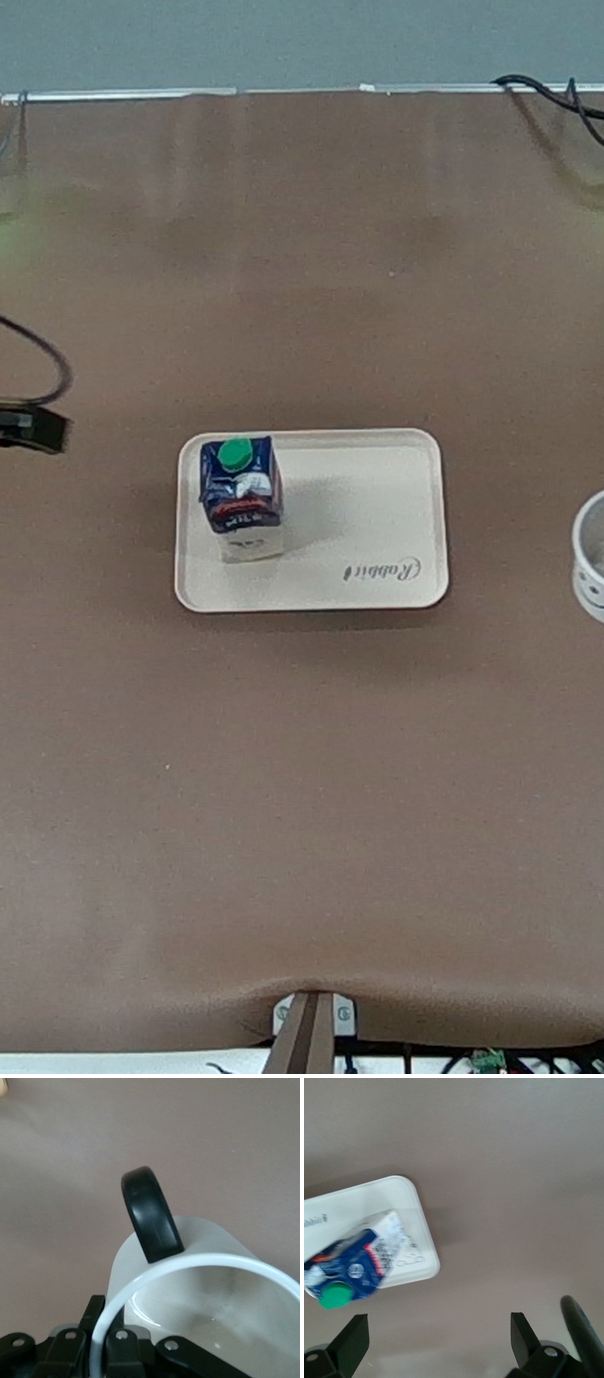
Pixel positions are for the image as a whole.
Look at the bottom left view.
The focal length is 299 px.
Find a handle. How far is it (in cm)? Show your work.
Pixel: (151, 1215)
Endpoints: (133, 1170), (166, 1257)
Size in pixels = sqrt((166 - 133)**2 + (1257 - 1170)**2) = 93 px
Actual size ~ 3.8 cm
Distance = focal length * actual size / size in pixels = 299 * 3.8 / 93 = 12.2 cm
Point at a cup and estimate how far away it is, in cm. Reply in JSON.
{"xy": [221, 1314], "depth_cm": 18.8}
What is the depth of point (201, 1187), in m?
0.455
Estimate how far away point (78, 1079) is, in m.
0.476
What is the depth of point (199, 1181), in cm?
45.5
